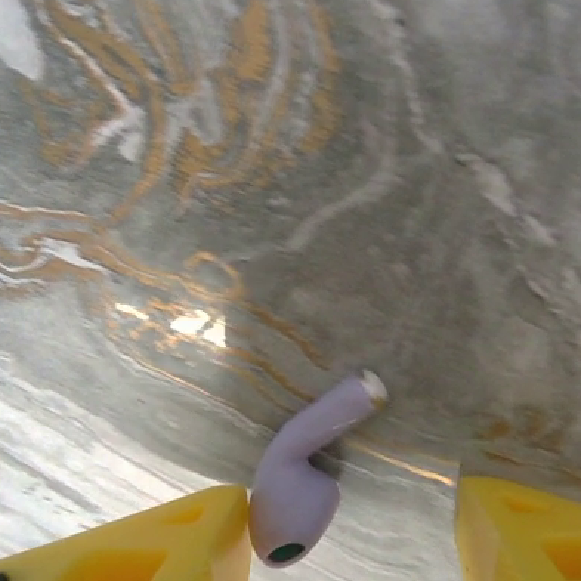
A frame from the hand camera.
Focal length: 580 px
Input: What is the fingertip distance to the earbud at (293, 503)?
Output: 0.4 in.
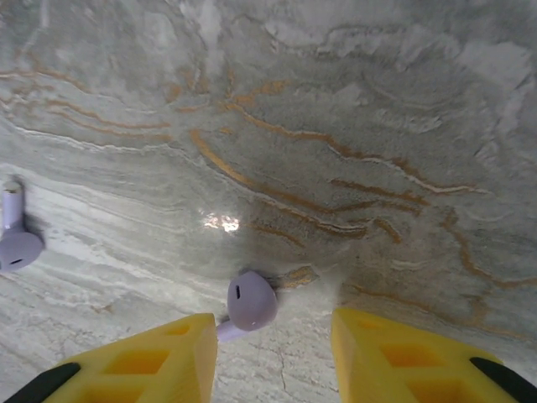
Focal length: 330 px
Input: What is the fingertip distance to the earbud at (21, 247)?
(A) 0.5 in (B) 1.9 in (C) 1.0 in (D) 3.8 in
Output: (D) 3.8 in
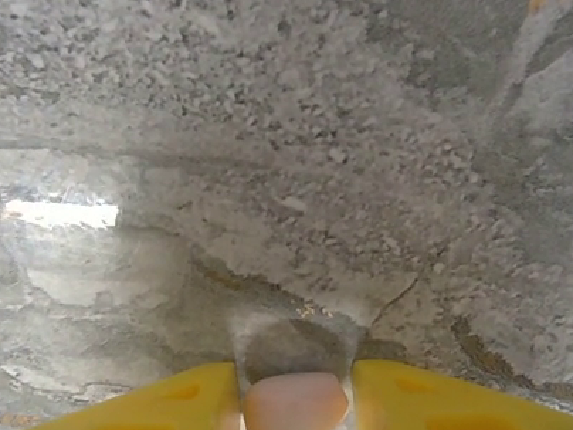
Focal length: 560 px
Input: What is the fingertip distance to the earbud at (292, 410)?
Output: 0.3 in.
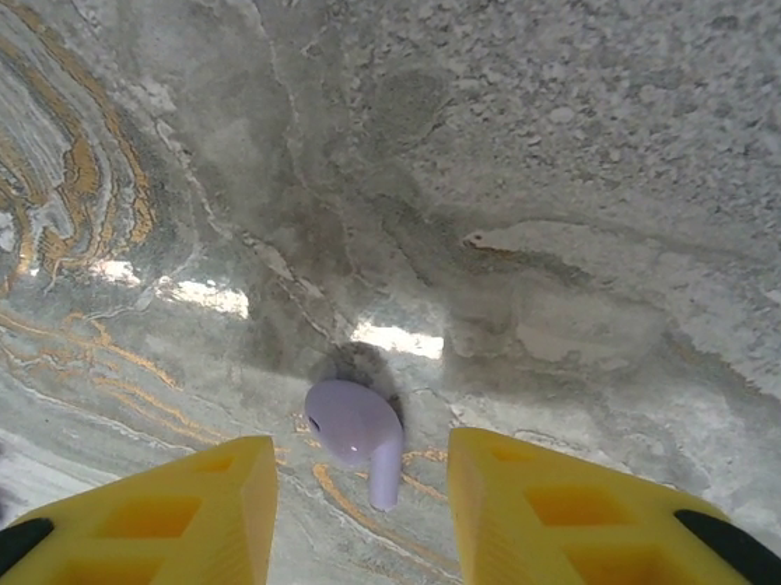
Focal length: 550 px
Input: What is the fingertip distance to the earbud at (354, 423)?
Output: 0.3 in.
